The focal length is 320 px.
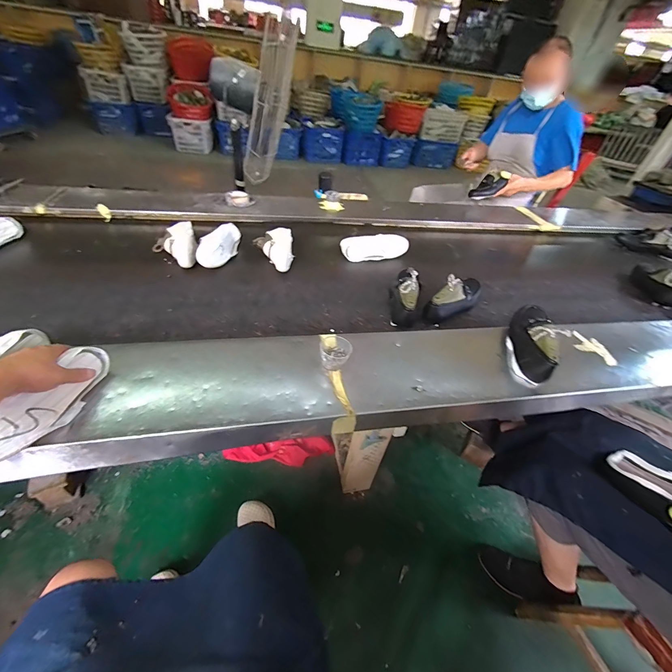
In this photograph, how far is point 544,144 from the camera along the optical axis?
1588 mm

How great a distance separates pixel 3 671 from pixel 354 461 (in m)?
0.752

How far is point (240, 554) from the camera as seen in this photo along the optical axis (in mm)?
555

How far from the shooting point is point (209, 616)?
491 millimetres

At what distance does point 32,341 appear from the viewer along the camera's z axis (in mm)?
576

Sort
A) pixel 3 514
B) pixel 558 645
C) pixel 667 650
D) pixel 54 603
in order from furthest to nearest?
pixel 3 514 > pixel 558 645 > pixel 667 650 > pixel 54 603

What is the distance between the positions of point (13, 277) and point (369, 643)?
1.441m

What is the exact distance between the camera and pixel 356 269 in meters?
1.059

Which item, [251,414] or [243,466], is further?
[243,466]

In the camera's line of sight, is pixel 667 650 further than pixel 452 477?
No

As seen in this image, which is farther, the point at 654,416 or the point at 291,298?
the point at 654,416

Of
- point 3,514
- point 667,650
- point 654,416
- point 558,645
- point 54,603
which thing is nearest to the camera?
point 54,603

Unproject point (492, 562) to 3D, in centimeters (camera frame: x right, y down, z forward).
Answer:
(49.6, 71.8, 101.7)

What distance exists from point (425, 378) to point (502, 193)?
1.329 m

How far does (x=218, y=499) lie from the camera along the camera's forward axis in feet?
3.653

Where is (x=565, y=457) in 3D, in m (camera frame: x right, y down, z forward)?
(0.559, 0.297, 0.780)

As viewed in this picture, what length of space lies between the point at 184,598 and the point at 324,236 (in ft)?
3.498

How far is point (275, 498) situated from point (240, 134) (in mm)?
1461

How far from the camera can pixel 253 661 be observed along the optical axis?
43.9 cm

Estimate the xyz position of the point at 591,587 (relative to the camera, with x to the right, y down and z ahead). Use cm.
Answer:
(76.6, 75.3, 96.0)

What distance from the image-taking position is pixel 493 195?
1.552 meters

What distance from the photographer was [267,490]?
46.09 inches

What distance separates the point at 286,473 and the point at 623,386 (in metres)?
1.058
